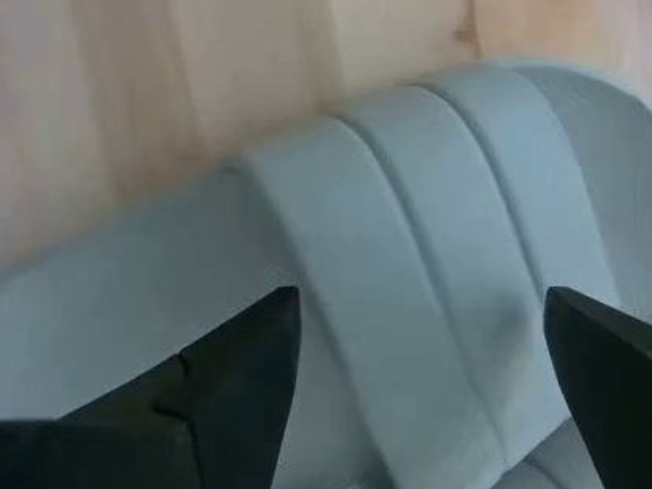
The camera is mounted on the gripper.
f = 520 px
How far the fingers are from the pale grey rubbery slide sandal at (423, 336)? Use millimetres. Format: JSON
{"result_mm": 8}
